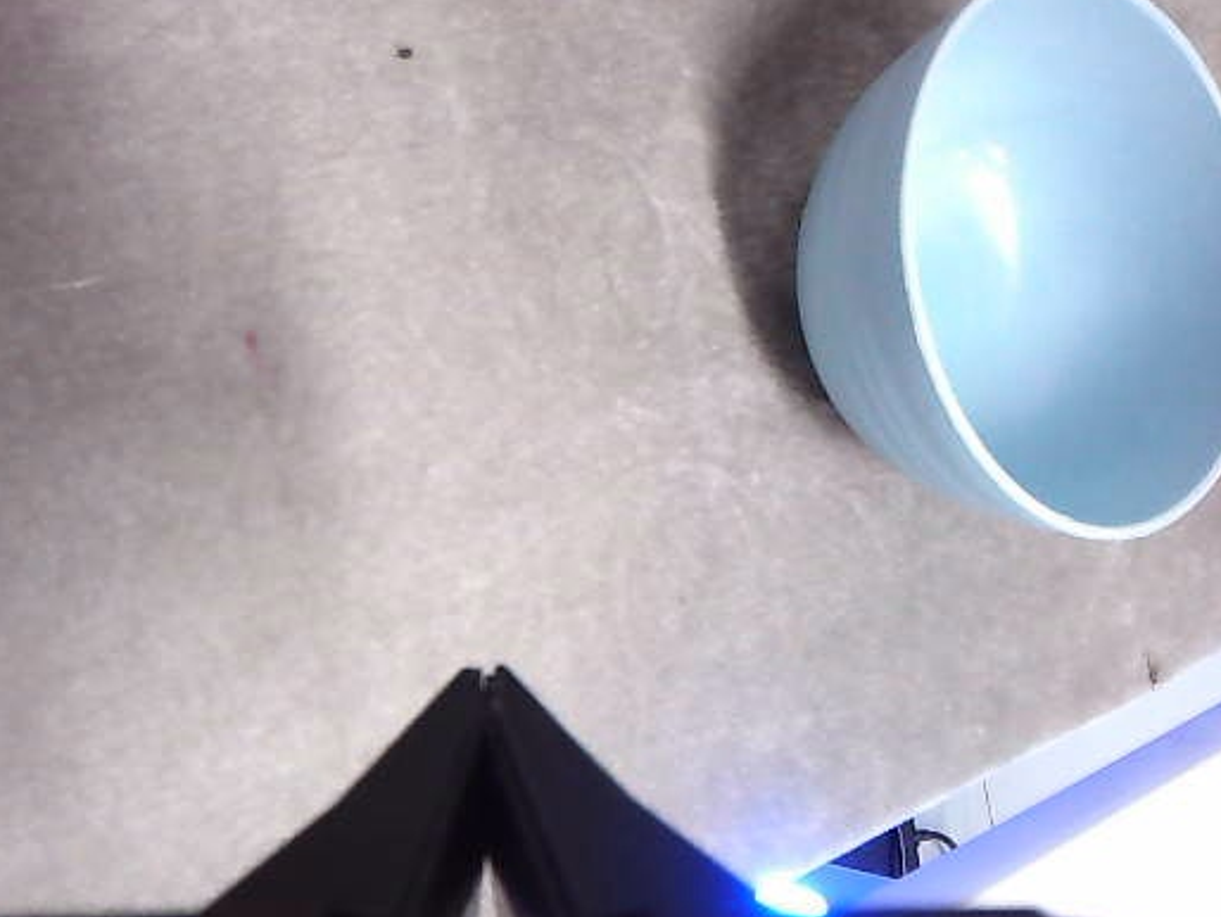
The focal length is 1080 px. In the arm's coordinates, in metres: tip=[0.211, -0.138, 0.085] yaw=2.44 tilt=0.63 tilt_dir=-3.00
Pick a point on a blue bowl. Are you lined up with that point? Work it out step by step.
Blue bowl: pixel (1013, 245)
Going straight down, the gripper lands at: (304, 665)
Gap right in the image ≈ 0.185 m
Gap up in the image ≈ 0.102 m
Image right, in the arm's axes = (cos(yaw), sin(yaw)) = (cos(2.44), sin(2.44)) = (-0.764, 0.645)
Image up, in the arm's axes = (-sin(yaw), cos(yaw)) = (-0.645, -0.764)
Move = gap right · image right + gap up · image up = 0.185 · (-0.764, 0.645) + 0.102 · (-0.645, -0.764) = (-0.207, 0.041) m
Goal = tip + move = (0.211, -0.138) + (-0.207, 0.041) = (0.004, -0.097) m
Length of the move = √((-0.207)² + 0.041²) = 0.211 m
Lined up (within 0.02 m)? 0.211 ≥ 0.02, so no
